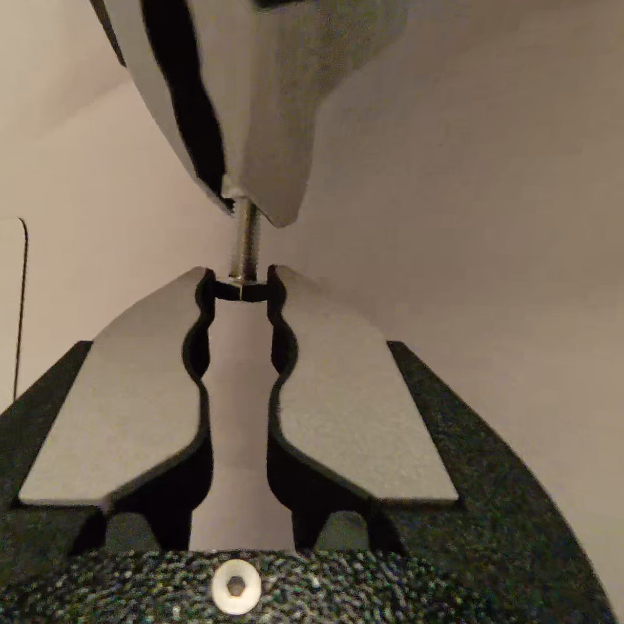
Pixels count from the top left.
Which has the larger depth value, the spot at pixel (360,474) or the spot at pixel (586,1)? Answer: The spot at pixel (586,1) is the farther one.
Measure the spot at pixel (461,543) to the spot at pixel (188,210), straight line. Answer: Looks like 197 mm.
What's the spatial distance between the spot at pixel (544,527) and the spot at pixel (586,1)? Answer: My estimate is 148 mm.
